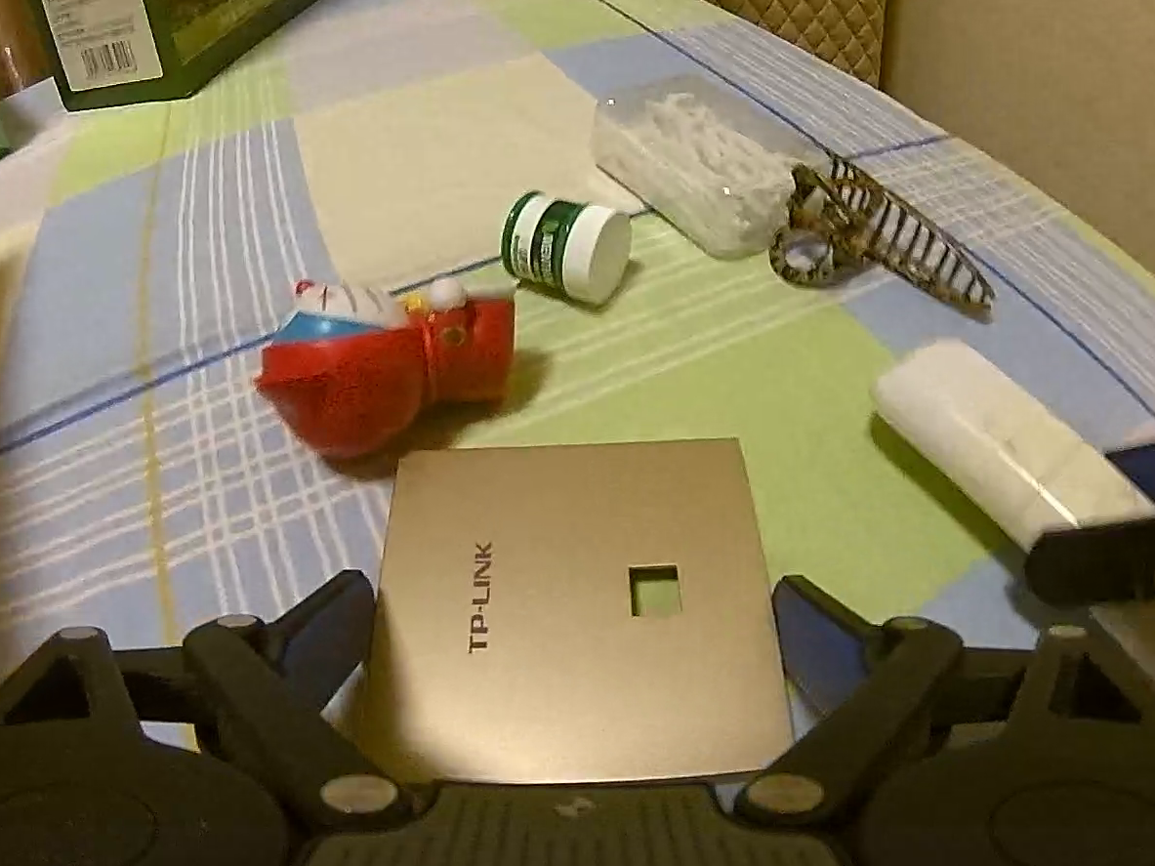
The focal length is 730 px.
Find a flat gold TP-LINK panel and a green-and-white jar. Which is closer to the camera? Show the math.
Flat gold TP-LINK panel: pixel (574, 568), depth ≈ 15.3 cm
Green-and-white jar: pixel (563, 245), depth ≈ 21.9 cm
Comparison: 15.3 < 21.9
Closer to the camera: flat gold TP-LINK panel
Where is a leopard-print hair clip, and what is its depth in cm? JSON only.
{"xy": [875, 237], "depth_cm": 23.8}
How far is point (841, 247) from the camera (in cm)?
23.4
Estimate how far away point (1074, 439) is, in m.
0.15
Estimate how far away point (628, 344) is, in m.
0.23
